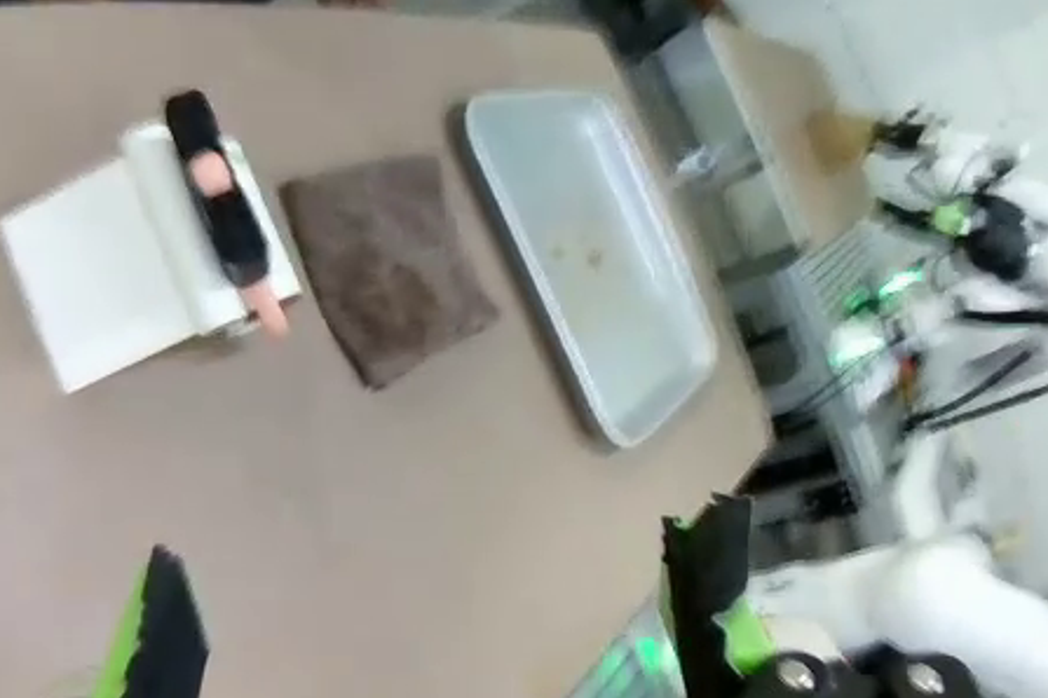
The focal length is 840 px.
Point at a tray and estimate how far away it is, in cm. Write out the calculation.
Location: (577, 204)
Edges: (526, 92), (673, 414)
Size in the image = √((673 − 526)² + (414 − 92)²) = 354 px
True size ≈ 36.9 cm
Depth = focal length × true size / size in the image = 840 × 36.9 / 354 = 87.6 cm
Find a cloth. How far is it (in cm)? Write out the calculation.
Location: (399, 298)
Edges: (352, 170), (427, 357)
Size in the image = √((427 − 352)² + (357 − 170)²) = 201 px
True size ≈ 15.2 cm
Depth = focal length × true size / size in the image = 840 × 15.2 / 201 = 63.5 cm
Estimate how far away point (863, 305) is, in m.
2.32
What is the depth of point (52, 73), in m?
0.47
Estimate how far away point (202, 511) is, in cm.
46.6
